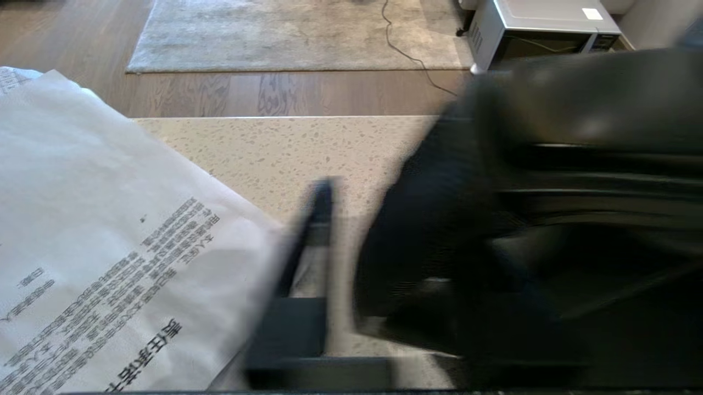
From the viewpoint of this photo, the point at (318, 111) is 1.54 metres away.
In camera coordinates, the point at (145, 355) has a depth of 0.19 metres.
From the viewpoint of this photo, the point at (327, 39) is 1.81 metres away.
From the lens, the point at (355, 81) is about 1.66 metres away.
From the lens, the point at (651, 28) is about 1.62 metres away.
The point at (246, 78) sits 1.65 metres from the camera.
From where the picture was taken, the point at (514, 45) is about 1.46 metres away.
